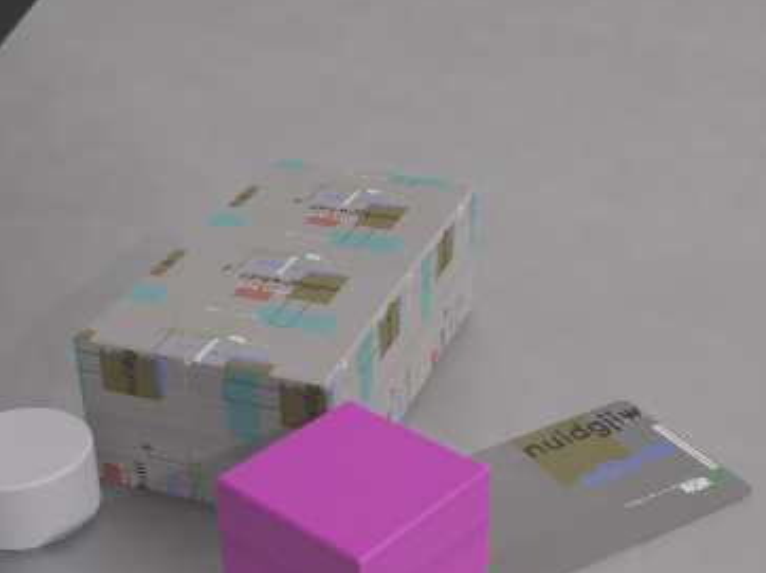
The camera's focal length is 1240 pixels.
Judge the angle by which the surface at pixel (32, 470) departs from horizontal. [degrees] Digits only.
1
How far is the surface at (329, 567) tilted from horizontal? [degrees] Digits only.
90
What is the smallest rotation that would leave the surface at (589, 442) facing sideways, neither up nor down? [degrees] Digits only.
90
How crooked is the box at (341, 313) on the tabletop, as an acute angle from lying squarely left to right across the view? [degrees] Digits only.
70
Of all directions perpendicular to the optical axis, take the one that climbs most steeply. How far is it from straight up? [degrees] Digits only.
27
